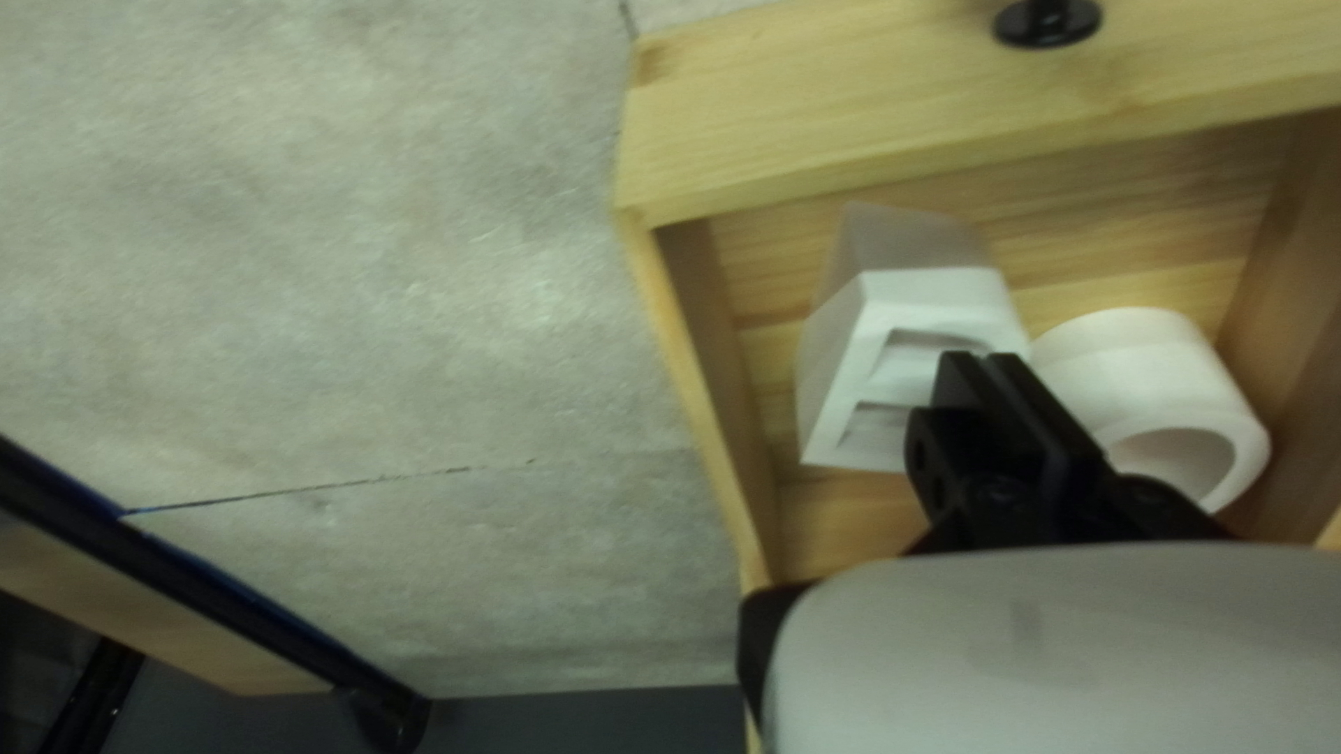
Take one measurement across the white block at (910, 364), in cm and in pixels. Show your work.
Real size: about 7.3 cm
Edge pixels: (897, 472), (930, 212)
Size in the image = sqrt((930 - 897)^2 + (472 - 212)^2) = 262 px
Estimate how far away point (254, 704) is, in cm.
64.3
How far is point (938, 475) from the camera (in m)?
0.14
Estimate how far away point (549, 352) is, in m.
0.26
